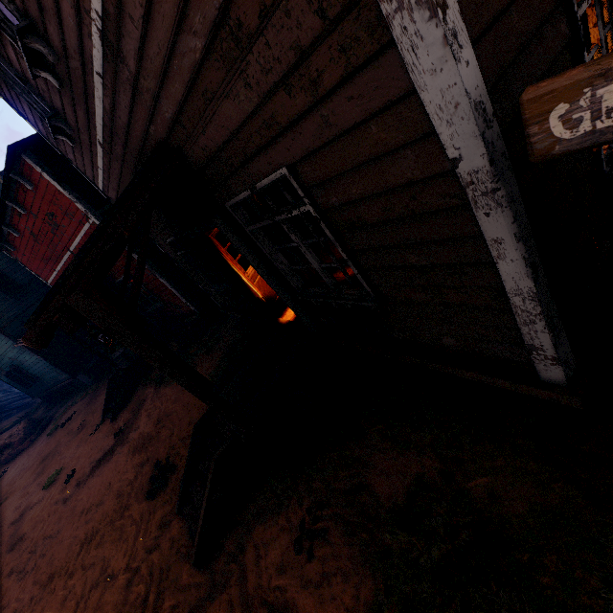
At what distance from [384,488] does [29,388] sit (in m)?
25.7

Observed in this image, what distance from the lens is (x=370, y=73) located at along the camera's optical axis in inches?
58.4

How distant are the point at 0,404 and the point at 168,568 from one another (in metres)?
36.7

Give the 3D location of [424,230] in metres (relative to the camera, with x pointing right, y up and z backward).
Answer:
(0.78, 0.50, -2.01)

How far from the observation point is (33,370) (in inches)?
701

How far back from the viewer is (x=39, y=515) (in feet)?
29.3

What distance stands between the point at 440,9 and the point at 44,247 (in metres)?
14.3

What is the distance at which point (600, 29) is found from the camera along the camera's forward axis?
225cm

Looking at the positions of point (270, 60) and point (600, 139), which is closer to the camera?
point (600, 139)

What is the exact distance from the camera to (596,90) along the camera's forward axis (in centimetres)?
98

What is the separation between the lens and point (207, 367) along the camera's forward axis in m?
8.52

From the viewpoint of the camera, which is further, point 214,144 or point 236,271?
point 236,271

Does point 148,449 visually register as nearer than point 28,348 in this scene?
Yes

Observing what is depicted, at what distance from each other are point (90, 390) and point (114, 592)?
13.8m

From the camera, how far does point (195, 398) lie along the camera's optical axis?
7605 millimetres

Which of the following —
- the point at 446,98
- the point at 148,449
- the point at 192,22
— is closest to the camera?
the point at 446,98

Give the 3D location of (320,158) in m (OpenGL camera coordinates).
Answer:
(0.10, 1.02, -2.11)

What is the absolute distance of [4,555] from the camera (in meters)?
8.51

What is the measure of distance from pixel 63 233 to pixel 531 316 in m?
12.4

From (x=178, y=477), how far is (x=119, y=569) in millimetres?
1584

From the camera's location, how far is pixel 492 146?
1.43 meters

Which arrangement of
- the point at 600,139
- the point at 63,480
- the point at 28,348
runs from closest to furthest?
1. the point at 600,139
2. the point at 63,480
3. the point at 28,348

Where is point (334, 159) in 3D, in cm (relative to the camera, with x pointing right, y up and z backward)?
(19, 97, -203)
